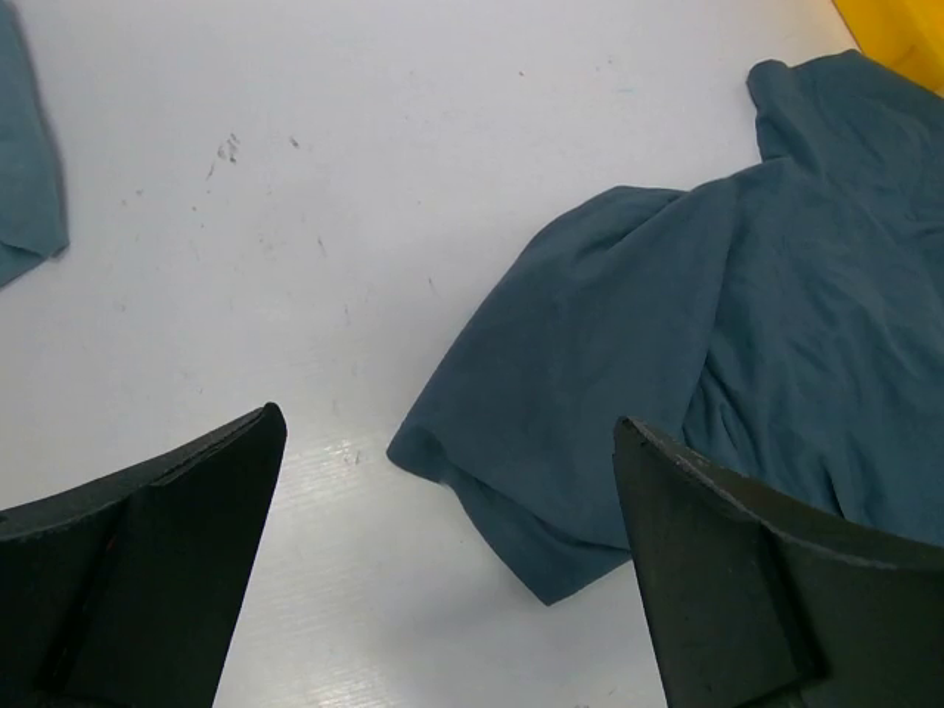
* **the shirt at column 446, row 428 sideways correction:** left by 1.2 centimeters
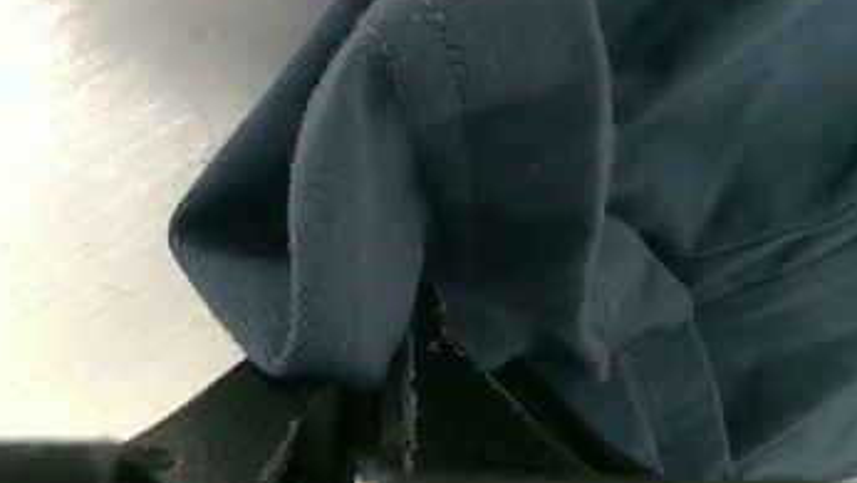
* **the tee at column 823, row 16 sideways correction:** right by 7.7 centimeters
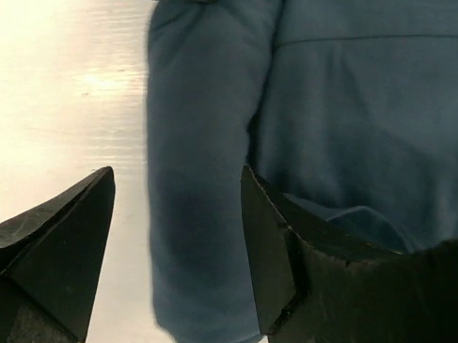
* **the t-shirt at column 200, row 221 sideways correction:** right by 1.1 centimeters
